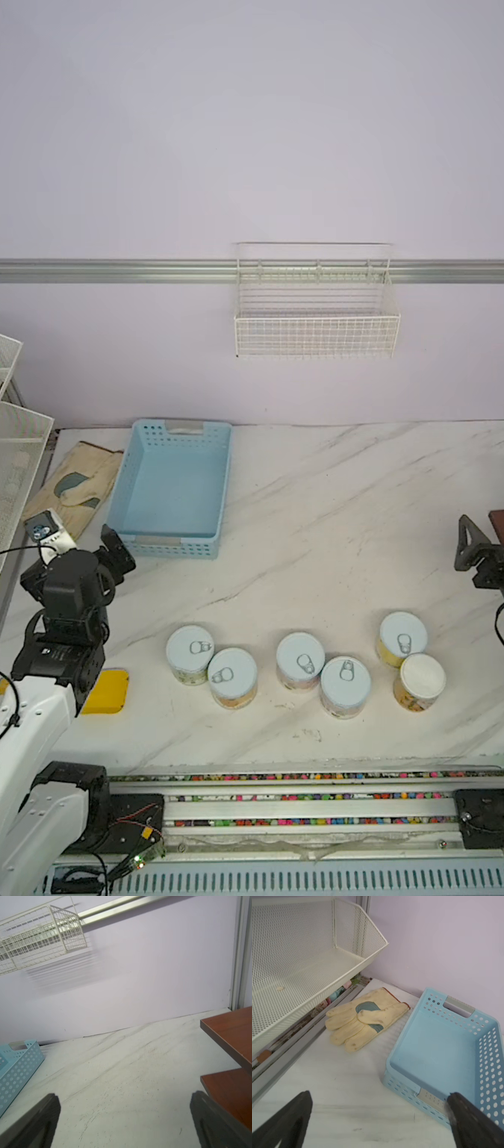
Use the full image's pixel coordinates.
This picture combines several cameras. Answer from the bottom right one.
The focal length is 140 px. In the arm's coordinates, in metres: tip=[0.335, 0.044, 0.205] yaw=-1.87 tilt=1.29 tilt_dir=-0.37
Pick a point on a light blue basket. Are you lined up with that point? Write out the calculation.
Light blue basket: at (440, 1053)
Spot straight below the gripper: (354, 1145)
Gap right in the picture ≈ 0.206 m
Gap up in the picture ≈ 0.182 m
Picture right, in the arm's axes = (cos(yaw), sin(yaw)) = (cos(-1.87), sin(-1.87)) = (-0.295, -0.956)
Picture up, in the arm's axes = (-sin(yaw), cos(yaw)) = (0.956, -0.295)
Move = gap right × picture right + gap up × picture up = 0.206 × (-0.295, -0.956) + 0.182 × (0.956, -0.295) = (0.113, -0.251) m
Target = tip + move = (0.335, 0.044) + (0.113, -0.251) = (0.448, -0.207) m
Distance to move = √(0.113² + (-0.251)²) = 0.275 m
Lined up (within 0.02 m)? 0.275 ≥ 0.02, so no
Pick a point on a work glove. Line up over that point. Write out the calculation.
Work glove: at (364, 1020)
Spot straight below the gripper: (354, 1145)
Gap right in the picture ≈ -0.007 m (as if seen from straight overhead; perspective puts the point's pixel right of the landing spot)
Gap up in the picture ≈ 0.237 m
Picture right, in the arm's axes = (cos(yaw), sin(yaw)) = (cos(-1.87), sin(-1.87)) = (-0.295, -0.956)
Picture up, in the arm's axes = (-sin(yaw), cos(yaw)) = (0.956, -0.295)
Move = gap right × picture right + gap up × picture up = -0.007 × (-0.295, -0.956) + 0.237 × (0.956, -0.295) = (0.229, -0.063) m
Target = tip + move = (0.335, 0.044) + (0.229, -0.063) = (0.564, -0.019) m
Distance to move = √(0.229² + (-0.063)²) = 0.238 m
Lined up to begin with (within 0.02 m)? 0.238 ≥ 0.02, so no
